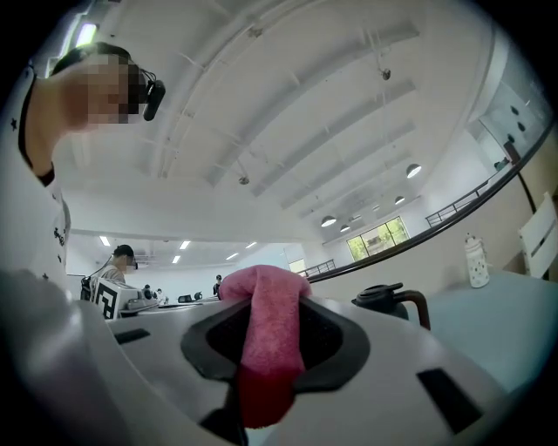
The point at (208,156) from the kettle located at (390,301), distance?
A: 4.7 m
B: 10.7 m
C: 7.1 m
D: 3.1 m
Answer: D
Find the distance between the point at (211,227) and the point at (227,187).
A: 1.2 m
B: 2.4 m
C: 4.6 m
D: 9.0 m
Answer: A
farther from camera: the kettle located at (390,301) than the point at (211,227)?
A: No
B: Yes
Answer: A
